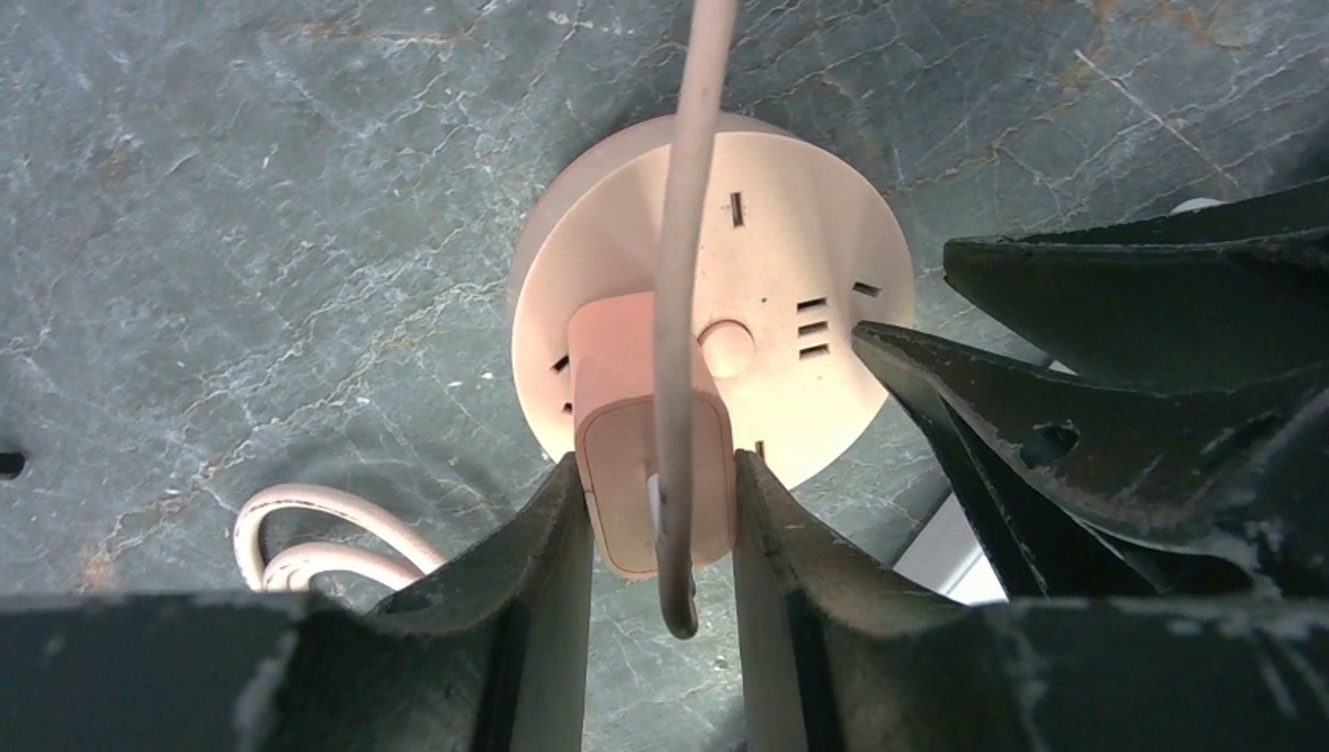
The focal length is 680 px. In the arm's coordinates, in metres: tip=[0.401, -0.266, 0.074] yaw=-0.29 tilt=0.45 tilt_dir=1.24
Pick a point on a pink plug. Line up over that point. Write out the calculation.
Pink plug: at (619, 392)
Where the gripper would land: (666, 462)
Offset right in the image ≈ -0.008 m
Offset up in the image ≈ 0.028 m
Image right, in the arm's axes = (cos(yaw), sin(yaw)) = (cos(-0.29), sin(-0.29)) = (0.958, -0.286)
Image up, in the arm's axes = (-sin(yaw), cos(yaw)) = (0.286, 0.958)
Move = offset right * image right + offset up * image up = -0.008 * (0.958, -0.286) + 0.028 * (0.286, 0.958) = (0.000, 0.029) m
Goal = tip + move = (0.401, -0.266) + (0.000, 0.029) = (0.401, -0.237) m
Length of the move = sqrt(0.000^2 + 0.029^2) = 0.029 m
Lined up to begin with (within 0.02 m)? 0.029 >= 0.02, so no
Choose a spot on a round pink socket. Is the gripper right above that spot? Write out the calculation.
Round pink socket: at (784, 204)
Where the gripper would land: (666, 462)
Offset right in the image ≈ 0.027 m
Offset up in the image ≈ 0.052 m
Image right, in the arm's axes = (cos(yaw), sin(yaw)) = (cos(-0.29), sin(-0.29)) = (0.958, -0.286)
Image up, in the arm's axes = (-sin(yaw), cos(yaw)) = (0.286, 0.958)
Move = offset right * image right + offset up * image up = 0.027 * (0.958, -0.286) + 0.052 * (0.286, 0.958) = (0.041, 0.042) m
Goal = tip + move = (0.401, -0.266) + (0.041, 0.042) = (0.442, -0.224) m
Length of the move = sqrt(0.041^2 + 0.042^2) = 0.059 m
Lined up (within 0.02 m)? 0.059 >= 0.02, so no
